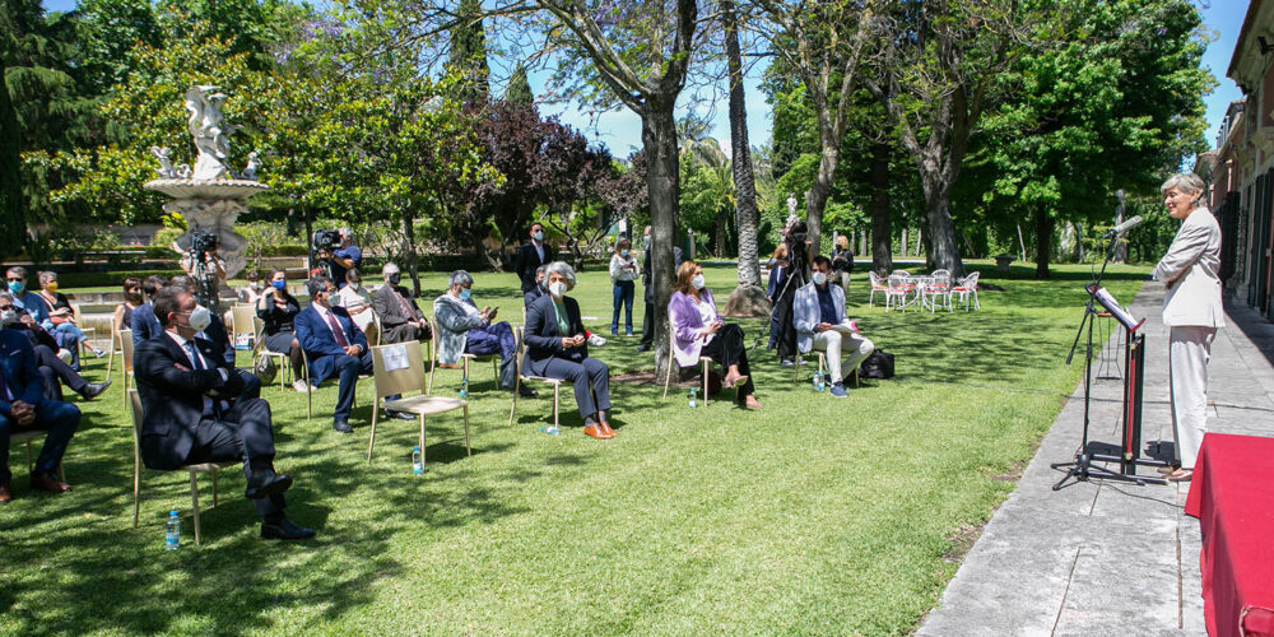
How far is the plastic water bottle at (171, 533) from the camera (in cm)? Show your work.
Edge pixels: (174, 510), (172, 550)
Physical size ≈ 23.1 cm
Size in pixels = √((174 − 172)² + (550 − 510)²) = 40 px
Focal length ≈ 780 px
Depth = focal length × physical size ÷ size in pixels = 780 × 23.1 ÷ 40 = 450.4 cm
